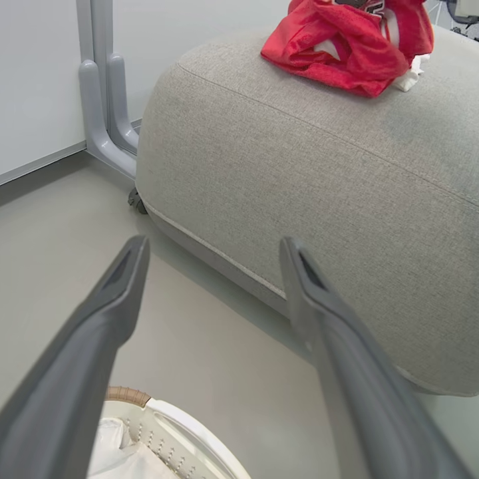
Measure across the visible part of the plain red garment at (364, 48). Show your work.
True size ≈ 18.0 cm
Endpoints: (263, 48), (432, 48)
Size in the image = 432 - 263 = 169 px
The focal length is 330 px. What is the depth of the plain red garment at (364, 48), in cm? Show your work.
Depth = focal length * true size / size in the image = 330 * 18.0 / 169 = 35.1 cm
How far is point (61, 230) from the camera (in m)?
0.594
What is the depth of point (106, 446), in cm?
30.4
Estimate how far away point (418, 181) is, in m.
0.309
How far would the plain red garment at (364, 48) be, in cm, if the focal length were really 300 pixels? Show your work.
Depth = focal length * true size / size in the image = 300 * 18.0 / 169 = 32.0 cm
